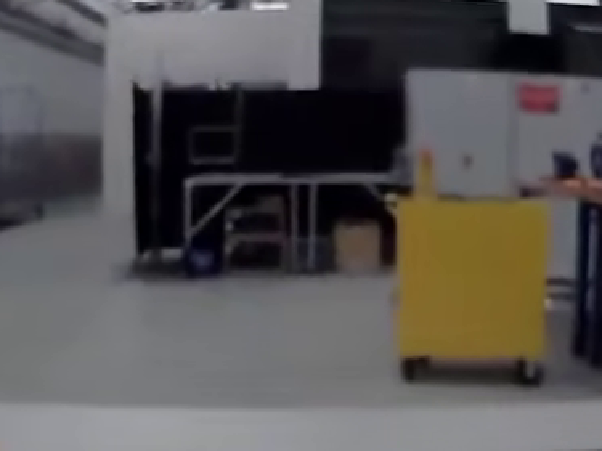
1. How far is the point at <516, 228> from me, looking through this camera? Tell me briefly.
The scene depth at the point at <516, 228> is 3.76 meters.
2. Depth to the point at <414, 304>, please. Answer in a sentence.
Seen from the camera, the point at <414, 304> lies at a depth of 3.89 meters.
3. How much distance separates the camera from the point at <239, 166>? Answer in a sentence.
The distance between the lens and the point at <239, 166> is 6.64 meters.
